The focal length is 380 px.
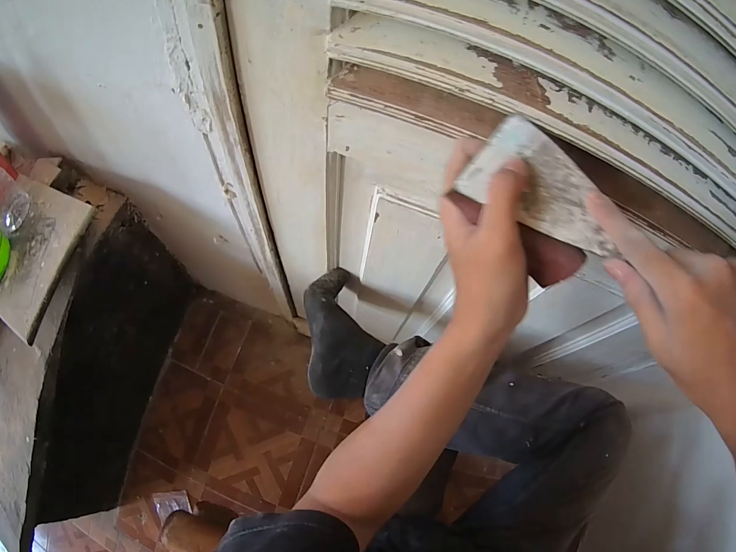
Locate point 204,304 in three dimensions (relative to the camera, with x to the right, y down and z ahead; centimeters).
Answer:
(-48.6, 8.4, 103.6)

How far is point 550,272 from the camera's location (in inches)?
9.03

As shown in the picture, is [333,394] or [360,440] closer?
[360,440]

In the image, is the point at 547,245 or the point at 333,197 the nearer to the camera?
the point at 547,245

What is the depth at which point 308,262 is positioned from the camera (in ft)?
1.988

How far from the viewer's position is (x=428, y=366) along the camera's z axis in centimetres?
26.1

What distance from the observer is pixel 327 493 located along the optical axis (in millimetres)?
287

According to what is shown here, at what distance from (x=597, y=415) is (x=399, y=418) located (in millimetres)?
349

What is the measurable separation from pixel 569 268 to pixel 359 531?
0.284m

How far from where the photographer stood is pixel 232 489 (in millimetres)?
844

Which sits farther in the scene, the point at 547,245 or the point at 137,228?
the point at 137,228

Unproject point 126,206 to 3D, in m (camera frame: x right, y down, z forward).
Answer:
(-0.506, -0.144, 0.654)

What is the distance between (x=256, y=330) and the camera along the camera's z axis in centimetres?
103.7

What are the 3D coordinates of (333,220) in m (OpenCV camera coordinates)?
(-0.045, -0.072, 0.487)

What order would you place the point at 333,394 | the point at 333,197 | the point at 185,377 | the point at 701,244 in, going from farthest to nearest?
the point at 185,377
the point at 333,394
the point at 333,197
the point at 701,244

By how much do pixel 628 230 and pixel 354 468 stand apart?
0.882ft

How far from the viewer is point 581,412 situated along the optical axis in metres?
0.433

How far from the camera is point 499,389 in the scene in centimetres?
48.1

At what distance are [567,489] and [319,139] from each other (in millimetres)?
519

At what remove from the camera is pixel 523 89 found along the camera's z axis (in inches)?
8.49

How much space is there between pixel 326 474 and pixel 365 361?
224mm

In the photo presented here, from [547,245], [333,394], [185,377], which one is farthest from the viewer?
[185,377]

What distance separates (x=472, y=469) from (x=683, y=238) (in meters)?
0.857
